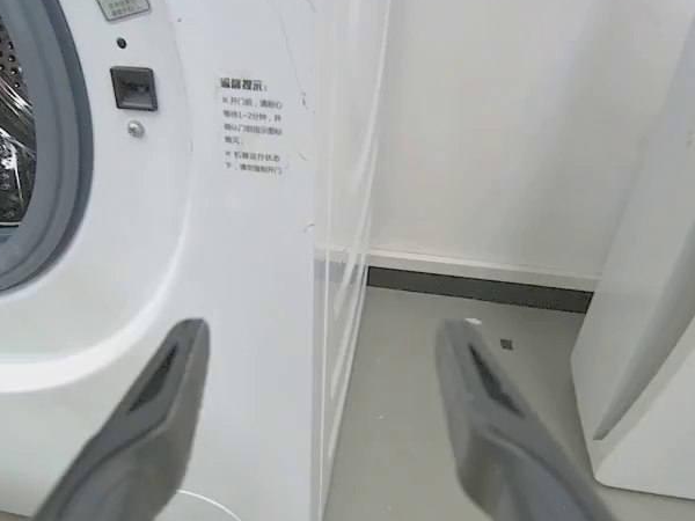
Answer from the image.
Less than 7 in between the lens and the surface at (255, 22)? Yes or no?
no
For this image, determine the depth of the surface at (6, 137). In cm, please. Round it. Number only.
60
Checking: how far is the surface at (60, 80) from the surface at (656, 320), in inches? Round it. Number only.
21
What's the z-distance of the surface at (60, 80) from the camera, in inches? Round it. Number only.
12
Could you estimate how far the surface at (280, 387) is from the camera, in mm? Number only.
380
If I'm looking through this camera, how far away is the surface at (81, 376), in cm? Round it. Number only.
41
